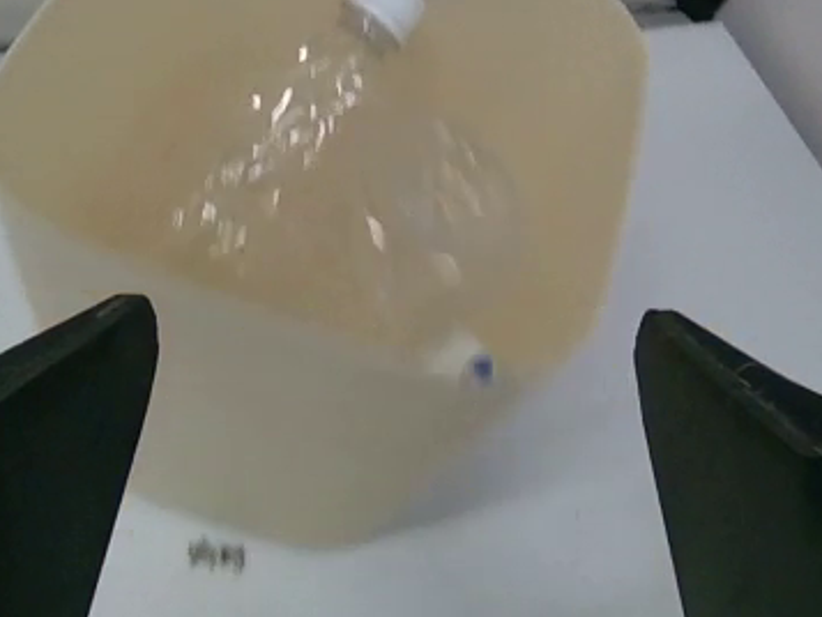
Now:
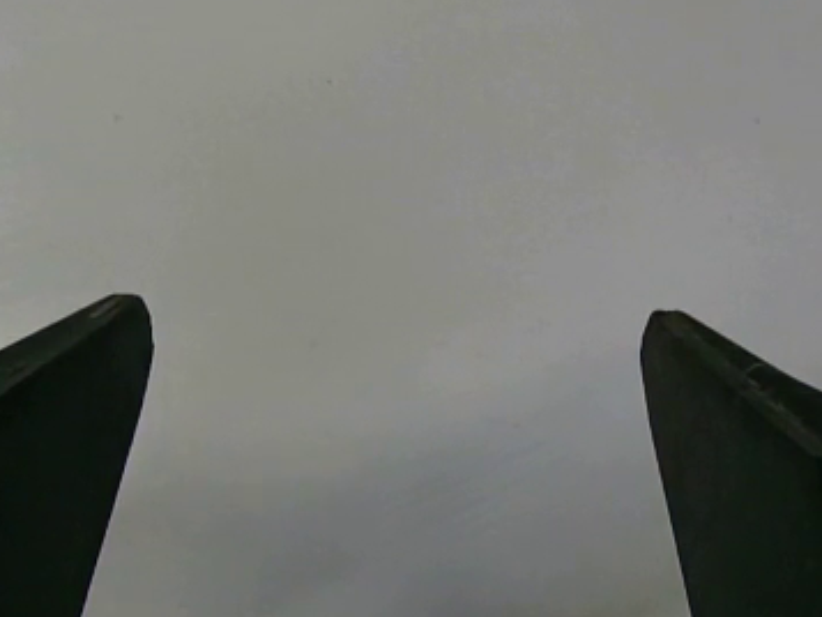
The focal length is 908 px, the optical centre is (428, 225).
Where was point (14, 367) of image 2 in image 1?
on the gripper
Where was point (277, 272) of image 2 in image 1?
out of view
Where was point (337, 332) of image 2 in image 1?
out of view
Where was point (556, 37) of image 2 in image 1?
out of view
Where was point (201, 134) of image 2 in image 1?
out of view
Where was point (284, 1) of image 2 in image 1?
out of view
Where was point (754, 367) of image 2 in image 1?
on the gripper
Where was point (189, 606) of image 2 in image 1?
out of view
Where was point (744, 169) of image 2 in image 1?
out of view
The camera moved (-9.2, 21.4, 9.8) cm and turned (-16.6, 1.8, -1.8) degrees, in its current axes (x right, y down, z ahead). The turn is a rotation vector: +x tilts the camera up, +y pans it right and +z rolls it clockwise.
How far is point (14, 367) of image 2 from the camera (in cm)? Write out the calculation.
Match in image 1: it moves with the camera, so can't triangulate
Estimated depth ≈ 11.1 cm
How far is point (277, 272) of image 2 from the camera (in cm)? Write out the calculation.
Match in image 1: out of view, so can't triangulate
Estimated depth ≈ 31.8 cm
